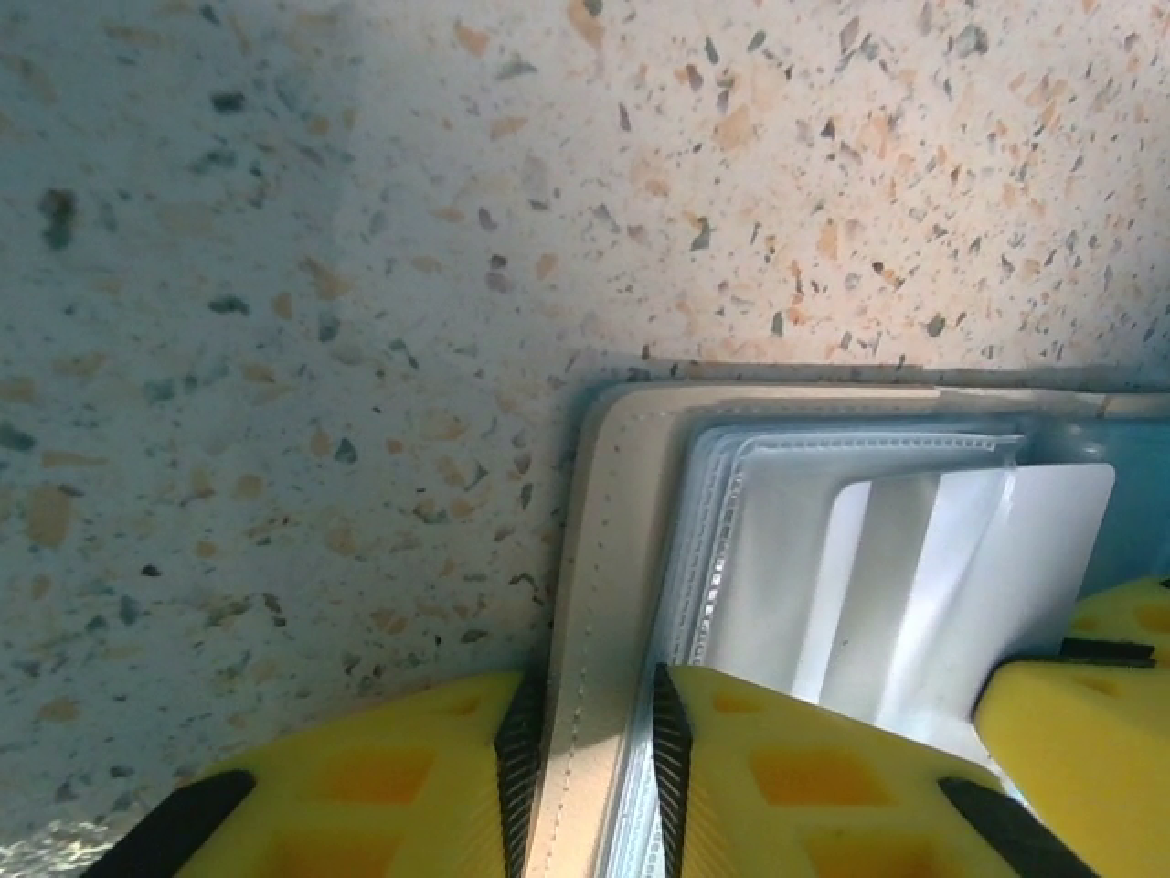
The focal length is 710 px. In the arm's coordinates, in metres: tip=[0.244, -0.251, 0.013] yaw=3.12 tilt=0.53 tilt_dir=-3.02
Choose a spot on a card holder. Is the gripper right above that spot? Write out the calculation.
Card holder: at (613, 496)
Where the gripper would land: (594, 699)
Gap right in the image ~ 0.003 m
Gap up in the image ~ 0.029 m
Image right, in the arm's axes = (cos(yaw), sin(yaw)) = (cos(3.12), sin(3.12)) = (-1.000, 0.022)
Image up, in the arm's axes = (-sin(yaw), cos(yaw)) = (-0.022, -1.000)
Move = gap right * image right + gap up * image up = 0.003 * (-1.000, 0.022) + 0.029 * (-0.022, -1.000) = (-0.004, -0.029) m
New position = tip + move = (0.244, -0.251) + (-0.004, -0.029) = (0.240, -0.280) m
Length of the move = sqrt((-0.004)**2 + (-0.029)**2) = 0.029 m
Lined up (within 0.02 m)? 0.029 >= 0.02, so no
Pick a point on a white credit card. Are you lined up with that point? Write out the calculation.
White credit card: at (1024, 551)
Where the gripper would land: (594, 699)
Gap right in the image ~ 0.074 m
Gap up in the image ~ 0.007 m
Image right, in the arm's axes = (cos(yaw), sin(yaw)) = (cos(3.12), sin(3.12)) = (-1.000, 0.022)
Image up, in the arm's axes = (-sin(yaw), cos(yaw)) = (-0.022, -1.000)
Move = gap right * image right + gap up * image up = 0.074 * (-1.000, 0.022) + 0.007 * (-0.022, -1.000) = (-0.074, -0.005) m
New position = tip + move = (0.244, -0.251) + (-0.074, -0.005) = (0.170, -0.256) m
Length of the move = sqrt((-0.074)**2 + (-0.005)**2) = 0.074 m
Lined up (within 0.02 m)? 0.074 >= 0.02, so no
